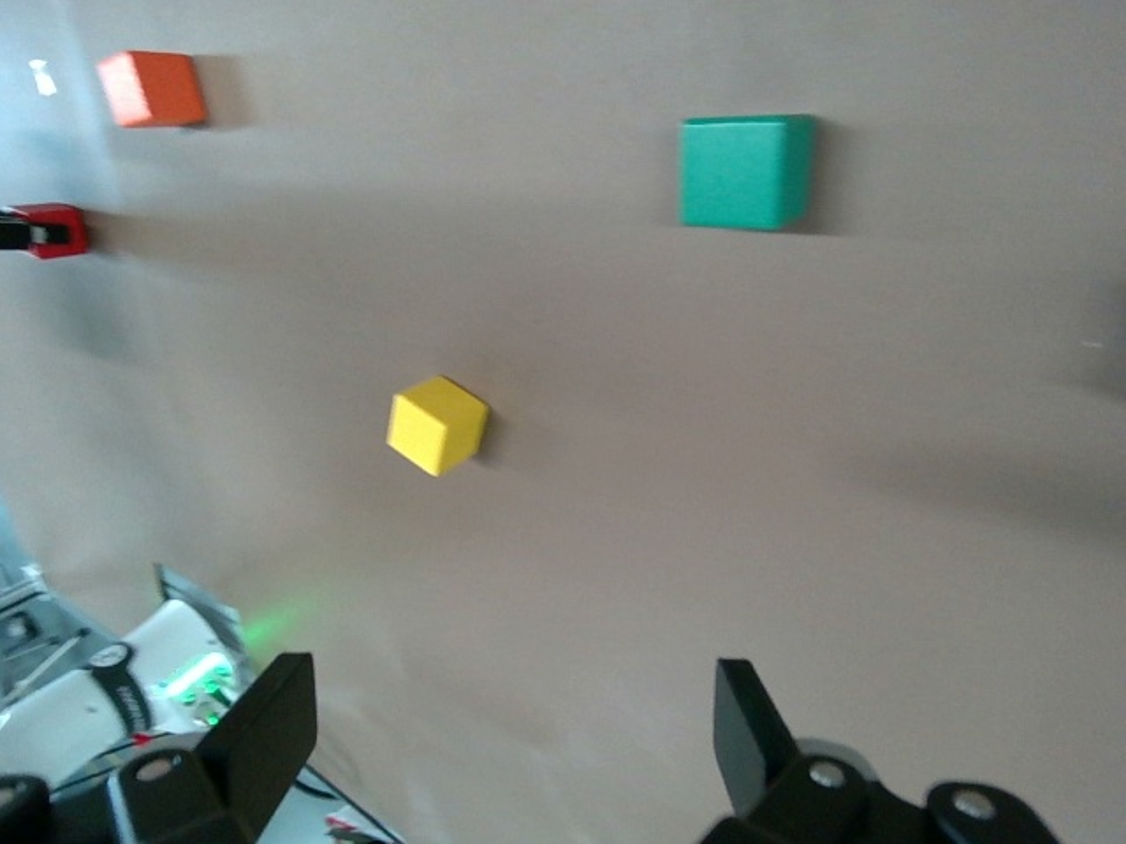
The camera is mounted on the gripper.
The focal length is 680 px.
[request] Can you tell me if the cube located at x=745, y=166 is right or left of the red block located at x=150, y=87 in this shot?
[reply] right
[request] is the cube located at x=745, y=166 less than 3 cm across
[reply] no
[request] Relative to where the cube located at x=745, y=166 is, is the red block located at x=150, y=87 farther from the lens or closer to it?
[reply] farther
